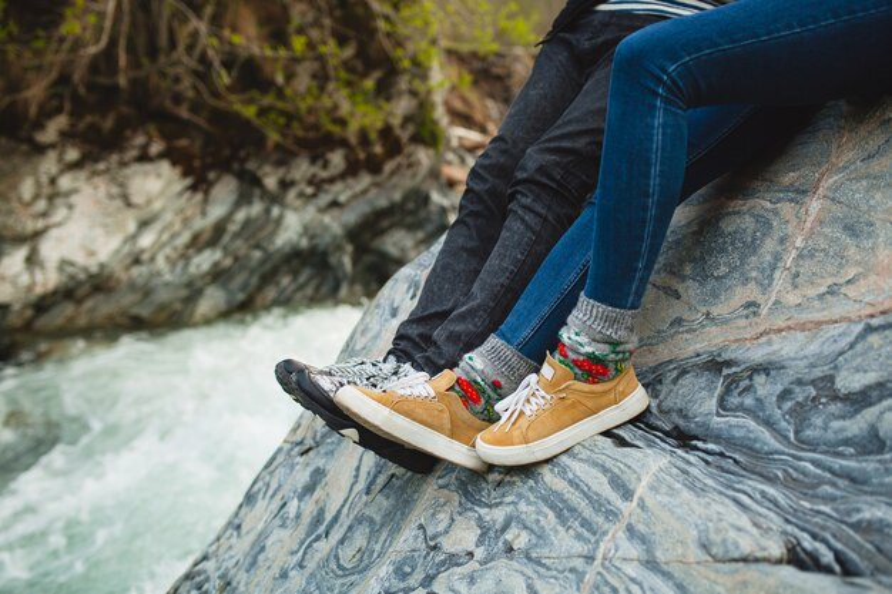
Estimate the gray knit sock seen at (596, 341)'s real width, not how big it looks in the image. Give it in meters.
Close to 0.10 meters.
Find the depth of the white rubber sole seen at (566, 435). Give it in meters.
Looks like 1.34 meters.
What distance separates the tan suede sneaker seen at (557, 415) from the camera? Give it in meters.
About 1.33 meters.
